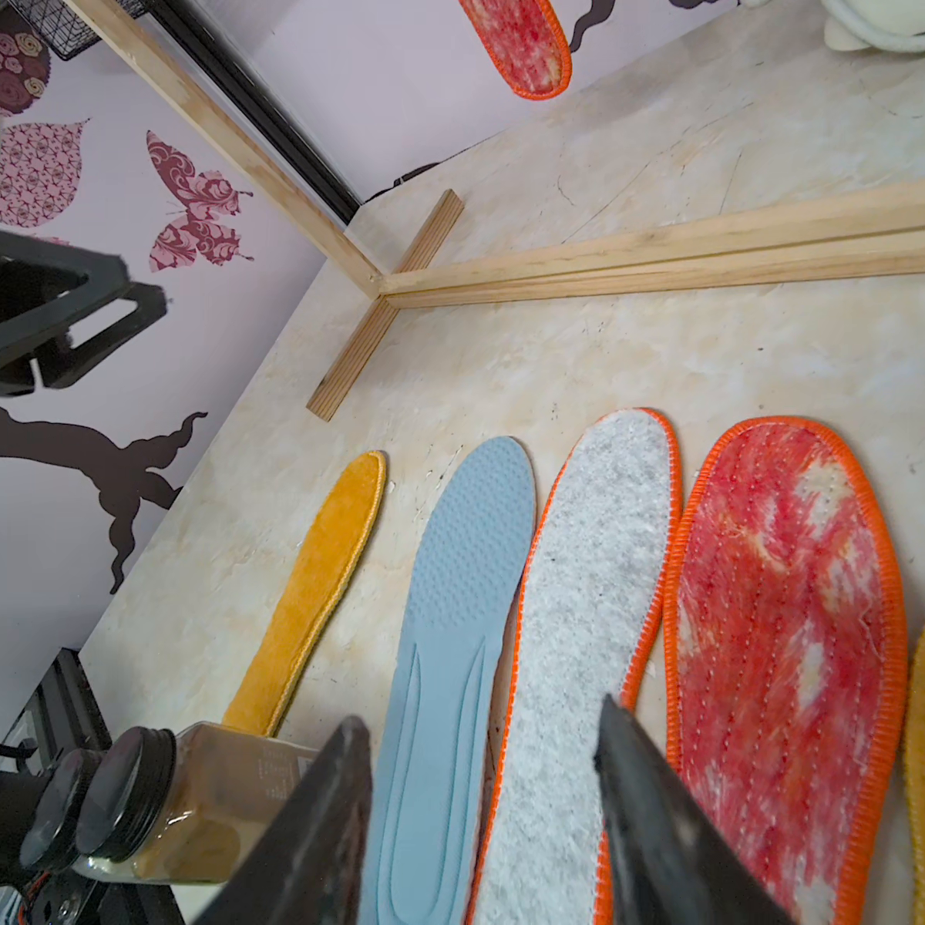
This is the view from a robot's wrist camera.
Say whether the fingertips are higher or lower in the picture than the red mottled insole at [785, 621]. Lower.
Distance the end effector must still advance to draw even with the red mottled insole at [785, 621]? Approx. 3.0 inches.
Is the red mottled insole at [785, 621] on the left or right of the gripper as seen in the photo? Right.
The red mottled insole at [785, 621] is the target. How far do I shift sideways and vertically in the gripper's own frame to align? Right 4.2 inches, down 1.8 inches.
